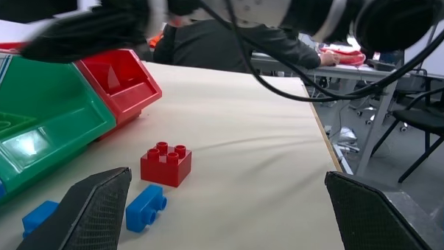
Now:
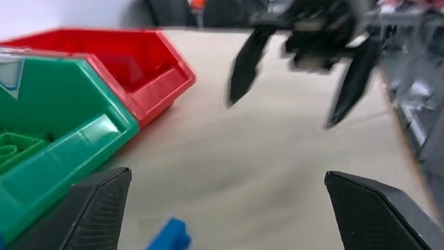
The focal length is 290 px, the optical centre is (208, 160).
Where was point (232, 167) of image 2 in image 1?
[196, 159]
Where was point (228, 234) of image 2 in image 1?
[197, 202]
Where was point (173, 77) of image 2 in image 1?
[143, 89]
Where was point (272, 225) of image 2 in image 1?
[232, 196]
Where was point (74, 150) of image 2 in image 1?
[62, 130]
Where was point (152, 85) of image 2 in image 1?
[126, 92]
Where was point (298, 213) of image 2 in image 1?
[252, 189]
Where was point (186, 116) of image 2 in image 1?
[153, 124]
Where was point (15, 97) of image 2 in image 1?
out of view
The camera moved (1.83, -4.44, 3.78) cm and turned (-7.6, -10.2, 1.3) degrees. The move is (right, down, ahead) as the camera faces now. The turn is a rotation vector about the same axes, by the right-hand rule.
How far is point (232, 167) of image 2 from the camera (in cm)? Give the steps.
In image 1: (196, 159)
Lens distortion: small
Corrected for the turn = (196, 159) rotated by (7.6, 10.2, -1.3) degrees = (248, 120)
Parallax in y = 120 - 167 = -47 px
Pixels from centre = 120 - 160 = -40 px
Depth = (focal length · move down - pixels from centre · move ahead) / parallax = (290 · (-4.44) - (-40) · 3.78) / (-47) = (-1287.6 - (-151.2)) / (-47) = -1136.4 / (-47) = 24.2 cm
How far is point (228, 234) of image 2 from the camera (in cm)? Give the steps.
In image 1: (197, 202)
Lens distortion: small
Corrected for the turn = (197, 202) rotated by (7.6, 10.2, -1.3) degrees = (249, 163)
Parallax in y = 163 - 234 = -71 px
Pixels from centre = 163 - 160 = 3 px
Depth = (focal length · move down - pixels from centre · move ahead) / parallax = (290 · (-4.44) - 3 · 3.78) / (-71) = (-1287.6 - 11.34) / (-71) = -1298.94 / (-71) = 18.3 cm
